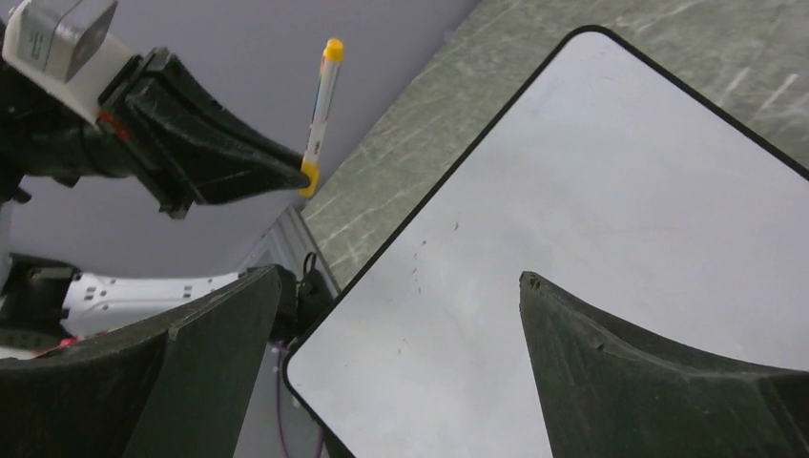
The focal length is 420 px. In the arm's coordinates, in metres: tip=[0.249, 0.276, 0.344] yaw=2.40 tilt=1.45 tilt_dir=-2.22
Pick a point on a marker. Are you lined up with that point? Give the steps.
Marker: pixel (332, 52)
Spot straight below the gripper: (618, 399)
Offset right in the image ~ -0.037 m
Offset up in the image ~ 0.140 m
Image right, in the arm's axes = (cos(yaw), sin(yaw)) = (cos(2.40), sin(2.40)) = (-0.737, 0.675)
Image up, in the arm's axes = (-sin(yaw), cos(yaw)) = (-0.675, -0.737)
Move = offset right * image right + offset up * image up = -0.037 * (-0.737, 0.675) + 0.140 * (-0.675, -0.737) = (-0.067, -0.128) m
New position = tip + move = (0.249, 0.276) + (-0.067, -0.128) = (0.182, 0.148) m
Distance to move = sqrt((-0.067)**2 + (-0.128)**2) = 0.144 m
Lined up (within 0.02 m)? 0.144 >= 0.02, so no
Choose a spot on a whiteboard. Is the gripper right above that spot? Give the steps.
Whiteboard: pixel (616, 193)
Spot straight below the gripper: (618, 399)
Offset right in the image ~ 0.059 m
Offset up in the image ~ 0.130 m
Image right, in the arm's axes = (cos(yaw), sin(yaw)) = (cos(2.40), sin(2.40)) = (-0.737, 0.675)
Image up, in the arm's axes = (-sin(yaw), cos(yaw)) = (-0.675, -0.737)
Move = offset right * image right + offset up * image up = 0.059 * (-0.737, 0.675) + 0.130 * (-0.675, -0.737) = (-0.131, -0.056) m
New position = tip + move = (0.249, 0.276) + (-0.131, -0.056) = (0.118, 0.220) m
Distance to move = sqrt((-0.131)**2 + (-0.056)**2) = 0.142 m
Lined up (within 0.02 m)? 0.142 >= 0.02, so no
